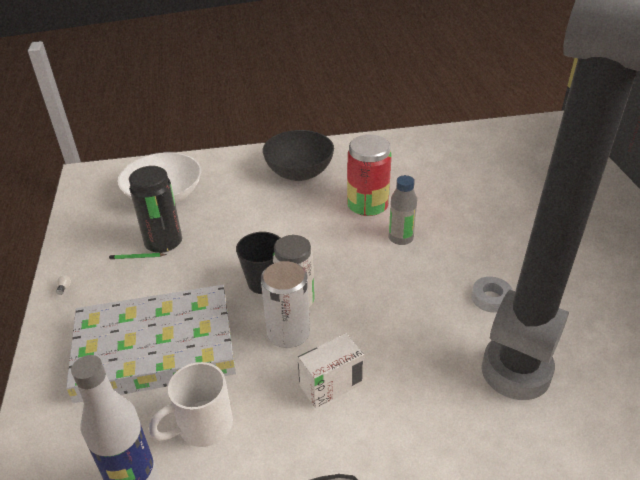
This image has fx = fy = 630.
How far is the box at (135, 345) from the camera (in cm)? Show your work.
Real size ≈ 22.6 cm
Endpoints: (70, 356), (229, 330)
Apparent size = √((229 − 70)² + (356 − 330)²) = 161 px
Depth = focal length × real size / apparent size = 630 × 22.6 / 161 = 88.4 cm
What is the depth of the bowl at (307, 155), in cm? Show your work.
Real size ≈ 13.9 cm
Endpoints: (264, 155), (332, 155)
Apparent size = 332 − 264 = 68 px
Depth = focal length × real size / apparent size = 630 × 13.9 / 68 = 128.8 cm
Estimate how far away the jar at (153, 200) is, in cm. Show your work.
Real size ≈ 15.4 cm
Endpoints: (145, 166), (166, 251)
Apparent size = √((166 − 145)² + (251 − 166)²) = 88 px
Depth = focal length × real size / apparent size = 630 × 15.4 / 88 = 110.2 cm
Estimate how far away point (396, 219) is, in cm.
108.5
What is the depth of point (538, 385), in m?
0.844
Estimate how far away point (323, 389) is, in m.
0.844
